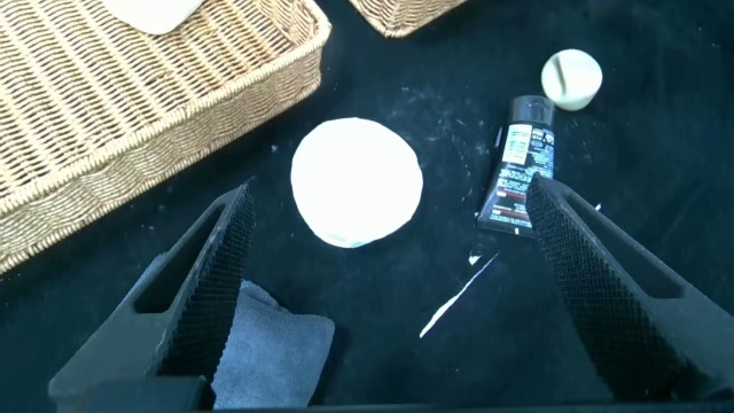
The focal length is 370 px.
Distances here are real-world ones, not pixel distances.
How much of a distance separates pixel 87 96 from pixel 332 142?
205 millimetres

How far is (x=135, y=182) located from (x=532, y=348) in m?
0.340

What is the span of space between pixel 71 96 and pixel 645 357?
1.265ft

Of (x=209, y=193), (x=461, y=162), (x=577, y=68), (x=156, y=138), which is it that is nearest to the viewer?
(x=156, y=138)

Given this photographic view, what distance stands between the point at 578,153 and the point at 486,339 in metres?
0.227

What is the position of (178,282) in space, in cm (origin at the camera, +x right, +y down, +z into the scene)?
(-4.0, 1.7, 8.2)

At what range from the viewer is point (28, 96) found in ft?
0.954

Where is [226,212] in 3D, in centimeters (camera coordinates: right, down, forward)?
(-3.6, 0.2, 10.1)

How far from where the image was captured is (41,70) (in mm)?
299

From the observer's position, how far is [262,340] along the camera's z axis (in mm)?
231

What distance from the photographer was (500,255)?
13.06 inches

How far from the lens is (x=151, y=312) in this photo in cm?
7.5

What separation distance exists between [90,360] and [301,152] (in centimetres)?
23.2

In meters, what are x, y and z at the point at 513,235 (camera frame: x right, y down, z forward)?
(0.142, 0.028, 0.341)

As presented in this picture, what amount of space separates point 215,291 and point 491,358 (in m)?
0.272

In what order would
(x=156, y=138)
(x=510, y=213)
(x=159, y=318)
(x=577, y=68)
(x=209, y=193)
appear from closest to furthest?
(x=159, y=318), (x=156, y=138), (x=209, y=193), (x=510, y=213), (x=577, y=68)

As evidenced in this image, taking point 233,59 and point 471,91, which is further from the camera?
point 471,91

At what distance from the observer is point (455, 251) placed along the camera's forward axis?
1.066 feet

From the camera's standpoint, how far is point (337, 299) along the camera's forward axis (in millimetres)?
292

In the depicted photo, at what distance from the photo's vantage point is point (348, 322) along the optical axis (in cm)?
28.7

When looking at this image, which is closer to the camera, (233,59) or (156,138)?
(156,138)

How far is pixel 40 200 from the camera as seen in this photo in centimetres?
22.2
